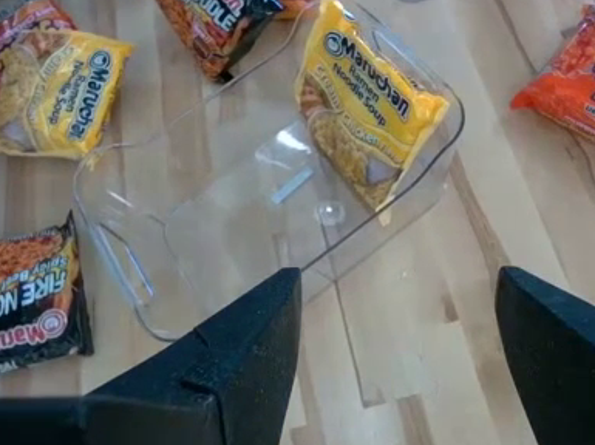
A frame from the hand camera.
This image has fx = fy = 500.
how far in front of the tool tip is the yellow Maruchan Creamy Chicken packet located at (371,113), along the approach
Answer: That'd be 28.2cm.
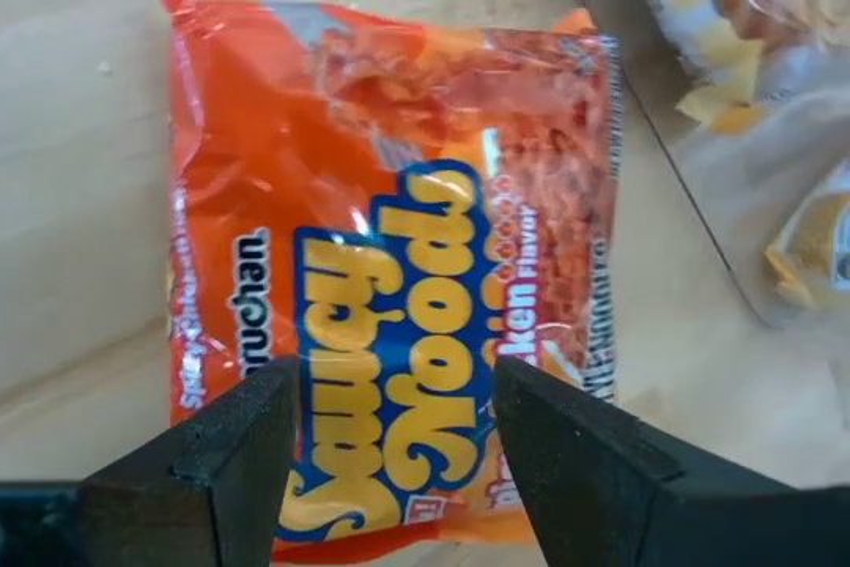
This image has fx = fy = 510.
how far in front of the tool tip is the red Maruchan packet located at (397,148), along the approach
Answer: That'd be 1.9cm.
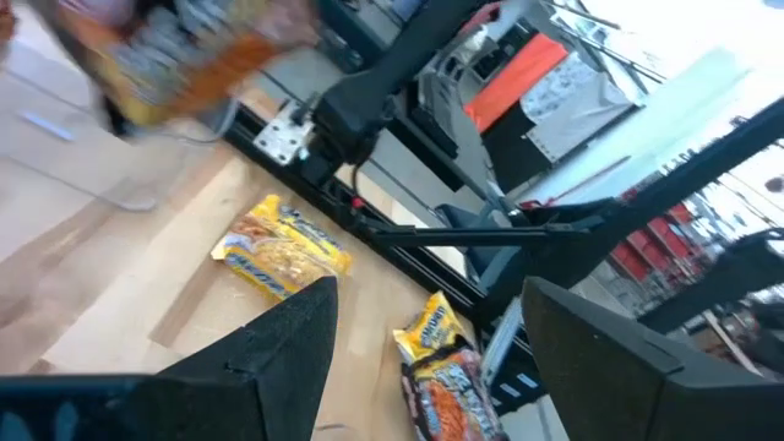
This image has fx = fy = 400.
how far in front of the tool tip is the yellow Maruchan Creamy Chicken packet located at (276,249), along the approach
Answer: That'd be 27.0cm.
